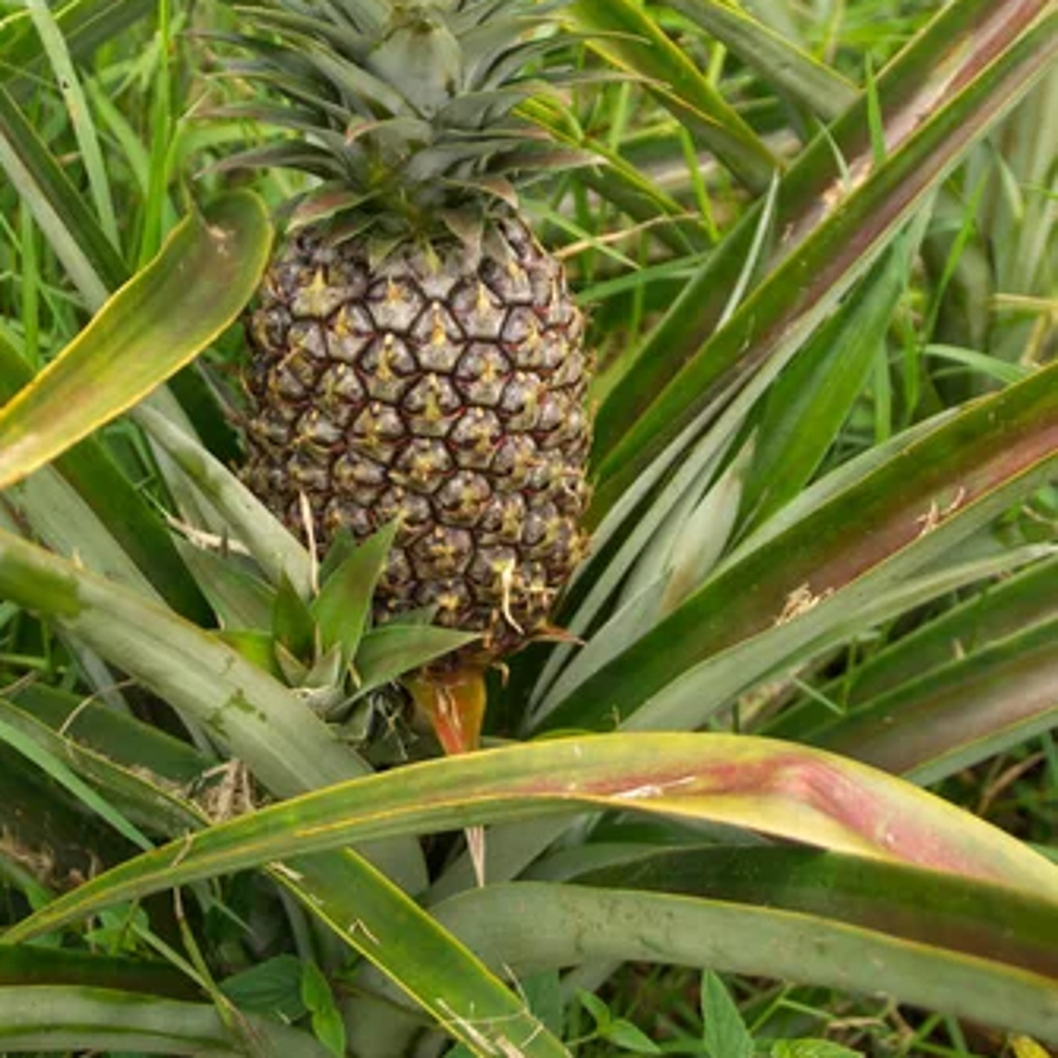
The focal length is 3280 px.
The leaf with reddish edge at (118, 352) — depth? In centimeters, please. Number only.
106.3

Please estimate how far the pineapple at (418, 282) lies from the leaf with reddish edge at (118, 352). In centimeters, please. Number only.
14.6

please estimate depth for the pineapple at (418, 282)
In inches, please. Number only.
46.1

